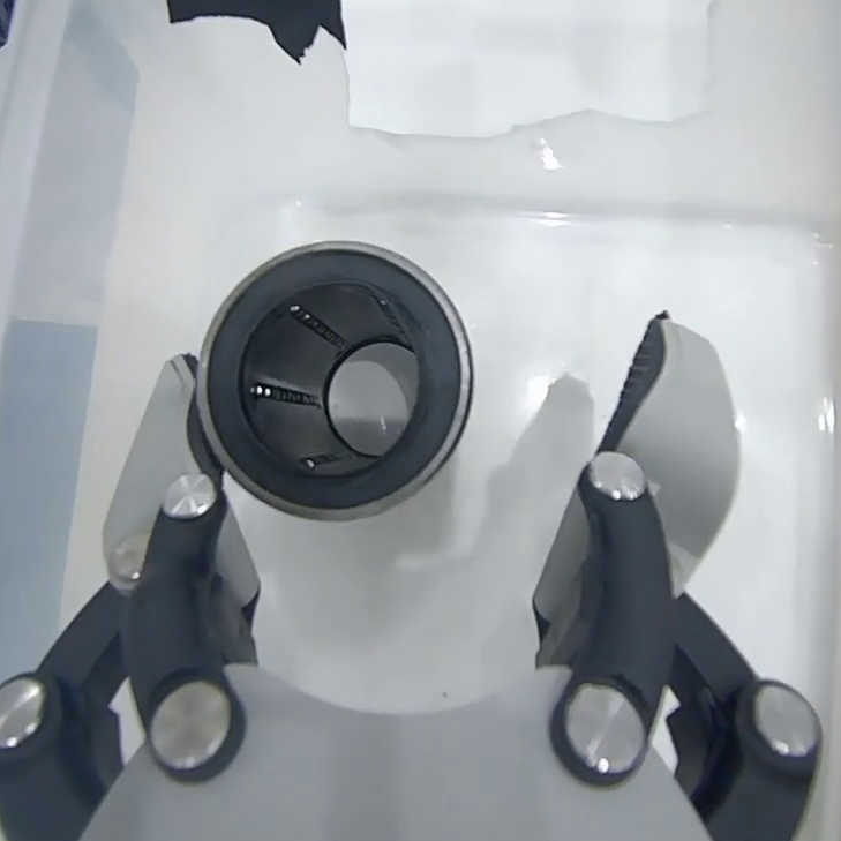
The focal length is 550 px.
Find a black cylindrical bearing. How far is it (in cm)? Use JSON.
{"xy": [377, 380], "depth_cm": 16.8}
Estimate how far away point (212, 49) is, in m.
0.113
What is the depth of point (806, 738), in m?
0.064
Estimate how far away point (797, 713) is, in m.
0.066
